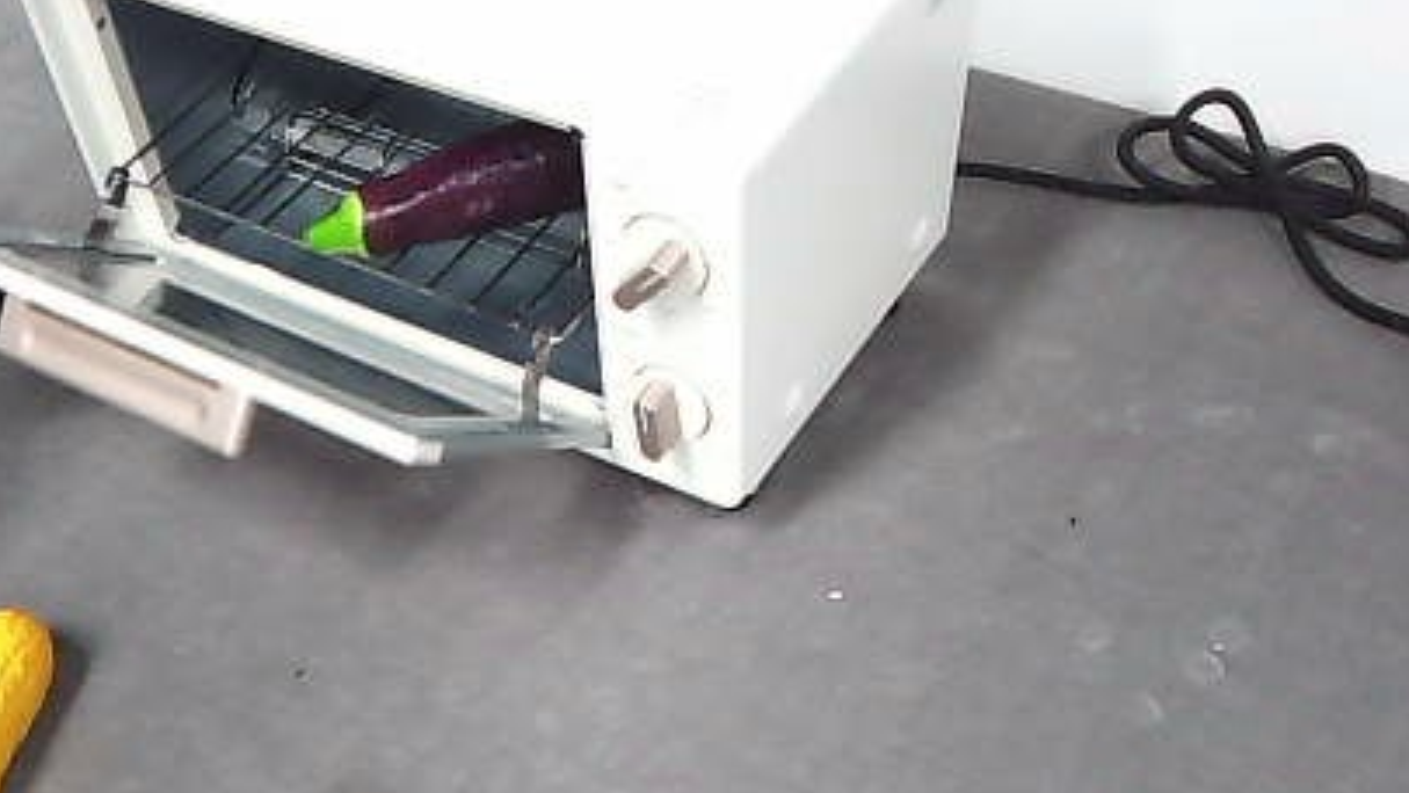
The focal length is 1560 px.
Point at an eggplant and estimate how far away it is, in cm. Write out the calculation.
Position in the image: (516, 175)
Edge pixels: (433, 154), (455, 239)
Apparent span = √((455 − 433)² + (239 − 154)²) = 88 px
Actual span ≈ 3.6 cm
Distance from the camera = focal length × actual span ÷ apparent span = 1560 × 3.6 ÷ 88 = 63.8 cm
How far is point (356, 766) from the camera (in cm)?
63.9
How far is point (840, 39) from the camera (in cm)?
56.6
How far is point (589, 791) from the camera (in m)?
0.620
